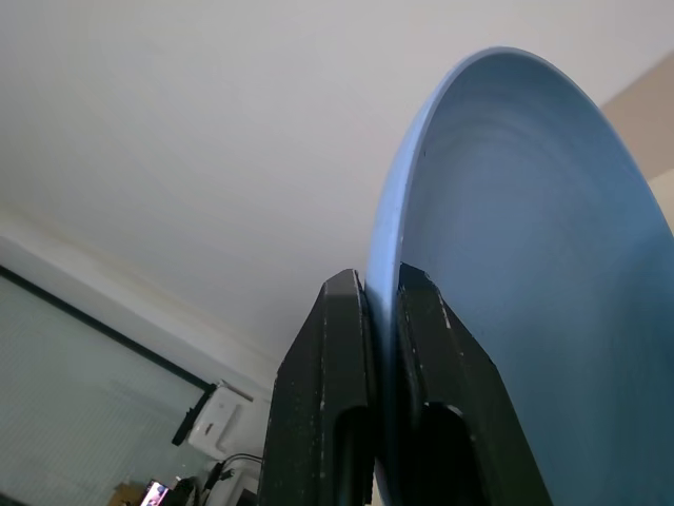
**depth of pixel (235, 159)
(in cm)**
Depth: 86.1 cm.

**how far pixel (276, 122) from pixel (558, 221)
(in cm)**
I'd say 67.8 cm.

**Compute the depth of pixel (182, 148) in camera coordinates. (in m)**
0.879 m, roughly.

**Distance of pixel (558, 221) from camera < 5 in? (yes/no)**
no

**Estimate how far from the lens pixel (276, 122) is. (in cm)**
It's 77.5 cm away.

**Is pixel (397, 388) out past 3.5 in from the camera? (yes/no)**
no

